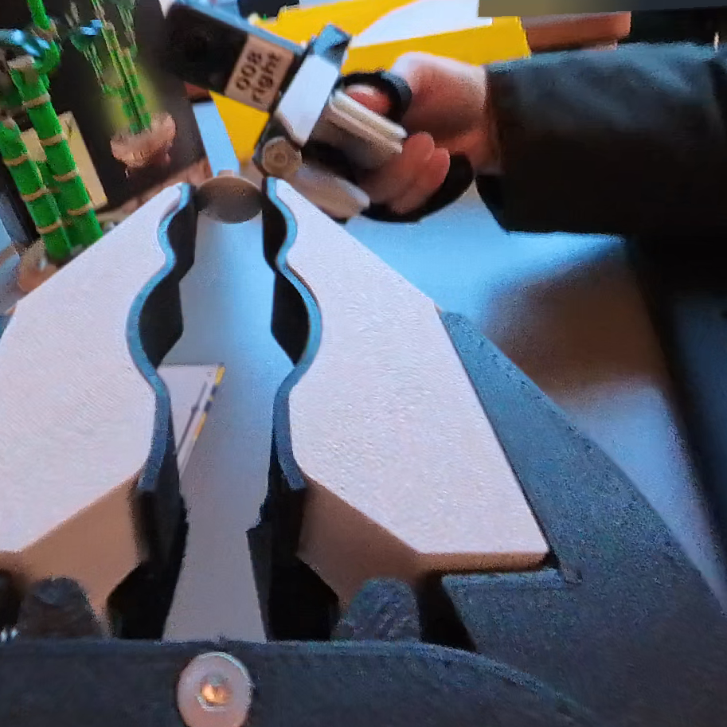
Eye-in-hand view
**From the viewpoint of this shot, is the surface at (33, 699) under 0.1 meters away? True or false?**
true

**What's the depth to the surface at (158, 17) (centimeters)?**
roughly 48.7 centimeters

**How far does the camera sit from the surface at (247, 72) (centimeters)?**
roughly 35.2 centimeters

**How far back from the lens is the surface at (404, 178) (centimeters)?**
roughly 33.3 centimeters

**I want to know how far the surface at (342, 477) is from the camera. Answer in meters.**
roughly 0.076 meters

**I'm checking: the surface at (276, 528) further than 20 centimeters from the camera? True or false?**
true

